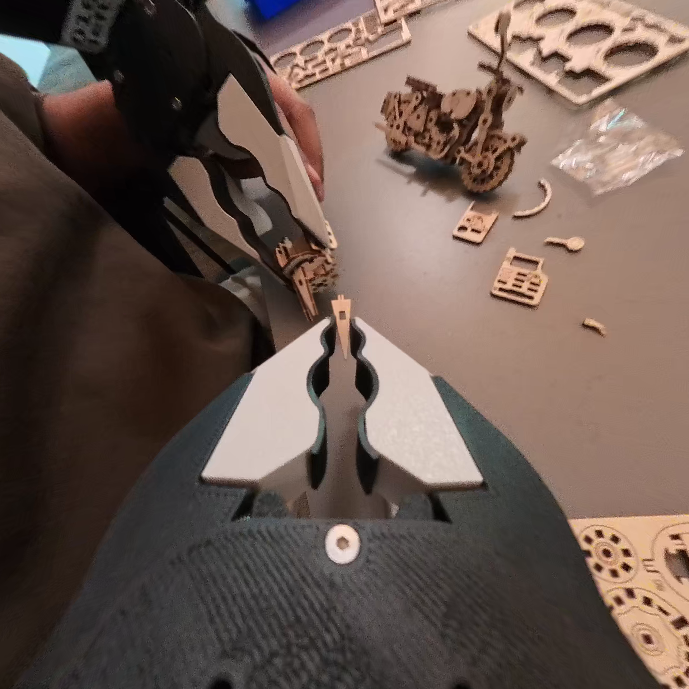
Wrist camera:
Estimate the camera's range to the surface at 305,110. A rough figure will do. ~19cm
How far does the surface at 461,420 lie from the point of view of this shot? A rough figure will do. ~8cm
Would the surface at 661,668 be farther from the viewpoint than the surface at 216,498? yes
